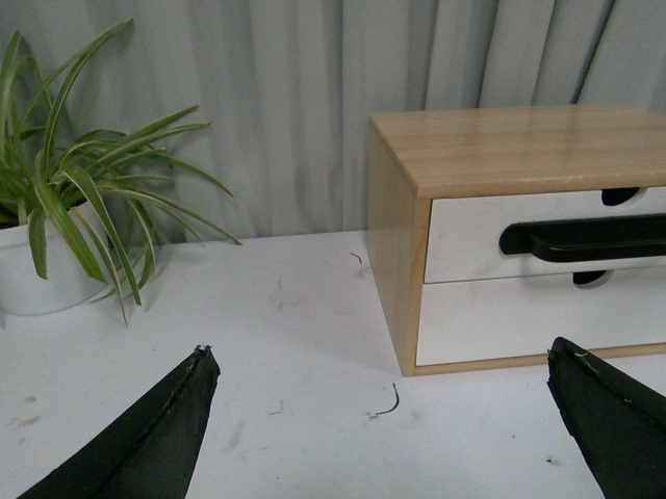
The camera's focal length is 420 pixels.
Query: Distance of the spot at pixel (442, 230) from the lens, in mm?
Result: About 344 mm.
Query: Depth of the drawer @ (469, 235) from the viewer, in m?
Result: Close to 0.349 m.
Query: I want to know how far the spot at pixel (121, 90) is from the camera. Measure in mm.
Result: About 547 mm.
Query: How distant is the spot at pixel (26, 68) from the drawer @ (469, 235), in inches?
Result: Just about 22.5 in.
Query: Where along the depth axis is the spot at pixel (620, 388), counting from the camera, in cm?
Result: The camera is 7.9 cm from the spot at pixel (620, 388).
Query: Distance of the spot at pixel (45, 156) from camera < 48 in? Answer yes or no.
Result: yes
